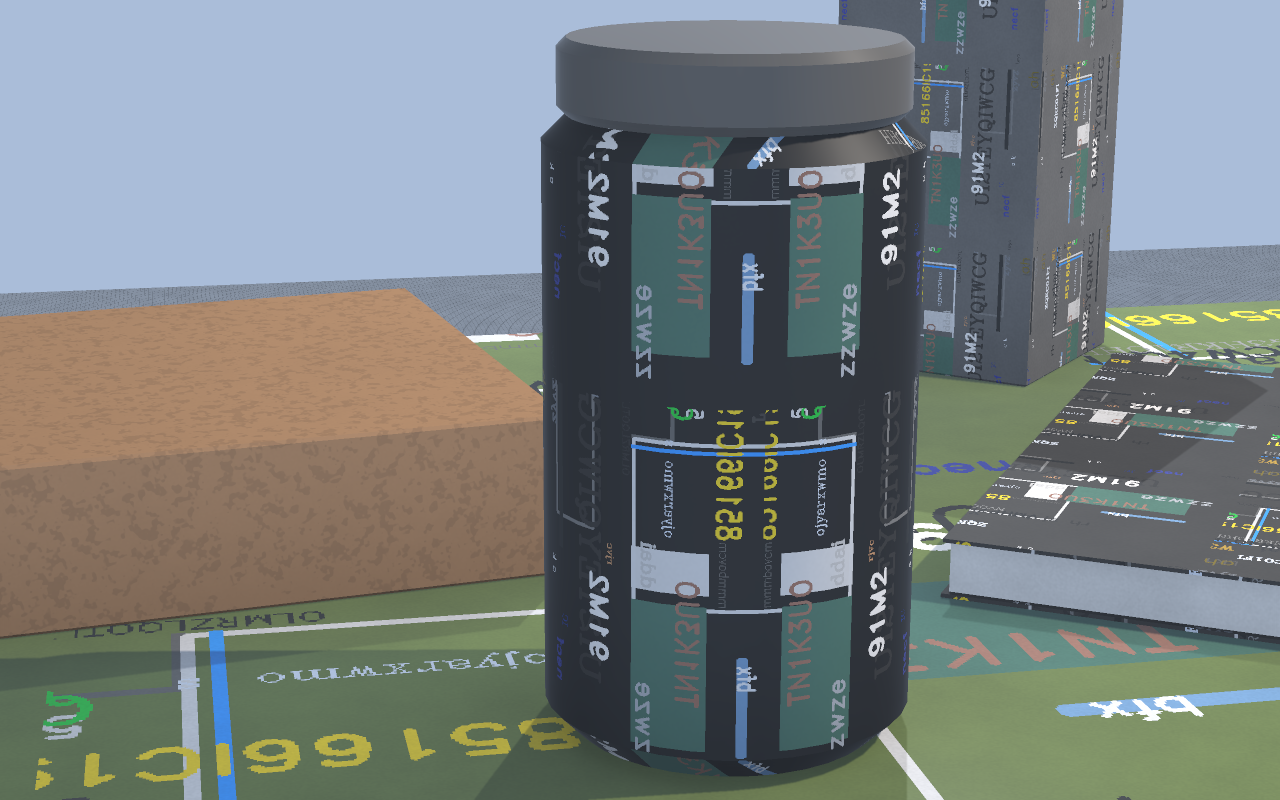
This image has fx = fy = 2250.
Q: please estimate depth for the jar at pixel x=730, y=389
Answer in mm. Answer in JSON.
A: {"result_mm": 415}
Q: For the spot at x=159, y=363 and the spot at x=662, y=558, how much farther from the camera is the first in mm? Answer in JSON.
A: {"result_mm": 170}
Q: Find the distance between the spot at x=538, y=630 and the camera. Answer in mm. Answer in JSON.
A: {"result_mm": 519}
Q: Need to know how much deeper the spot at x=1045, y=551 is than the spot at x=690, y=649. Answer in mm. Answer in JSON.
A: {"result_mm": 100}
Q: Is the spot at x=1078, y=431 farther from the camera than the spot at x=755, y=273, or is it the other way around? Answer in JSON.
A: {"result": "spot at x=1078, y=431"}
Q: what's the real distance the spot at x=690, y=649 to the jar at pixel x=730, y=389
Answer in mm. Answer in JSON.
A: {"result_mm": 52}
